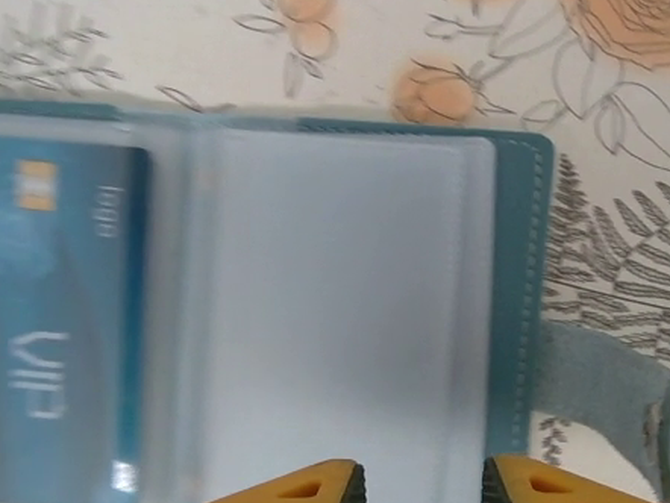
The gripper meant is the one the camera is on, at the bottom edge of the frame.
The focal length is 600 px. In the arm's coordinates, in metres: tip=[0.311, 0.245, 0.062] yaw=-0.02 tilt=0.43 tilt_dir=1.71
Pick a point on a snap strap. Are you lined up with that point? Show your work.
Snap strap: at (617, 393)
Spot straight below the gripper: (438, 414)
Offset right in the picture ~ 0.041 m
Offset up in the picture ~ 0.004 m
Picture right, in the arm's axes = (cos(yaw), sin(yaw)) = (cos(-0.02), sin(-0.02)) = (1.000, -0.020)
Picture up, in the arm's axes = (-sin(yaw), cos(yaw)) = (0.020, 1.000)
Move = offset right * picture right + offset up * picture up = 0.041 * (1.000, -0.020) + 0.004 * (0.020, 1.000) = (0.041, 0.003) m
New position = tip + move = (0.311, 0.245) + (0.041, 0.003) = (0.352, 0.248) m
Distance to move = sqrt(0.041**2 + 0.003**2) = 0.041 m
Lined up (within 0.02 m)? 0.041 >= 0.02, so no
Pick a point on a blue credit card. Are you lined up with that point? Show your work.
Blue credit card: at (41, 332)
Spot straight below the gripper: (438, 414)
Offset right in the picture ~ -0.092 m
Offset up in the picture ~ 0.019 m
Picture right, in the arm's axes = (cos(yaw), sin(yaw)) = (cos(-0.02), sin(-0.02)) = (1.000, -0.020)
Picture up, in the arm's axes = (-sin(yaw), cos(yaw)) = (0.020, 1.000)
Move = offset right * picture right + offset up * picture up = -0.092 * (1.000, -0.020) + 0.019 * (0.020, 1.000) = (-0.092, 0.021) m
New position = tip + move = (0.311, 0.245) + (-0.092, 0.021) = (0.219, 0.266) m
Distance to move = sqrt((-0.092)**2 + 0.021**2) = 0.094 m
Lined up (within 0.02 m)? 0.094 >= 0.02, so no
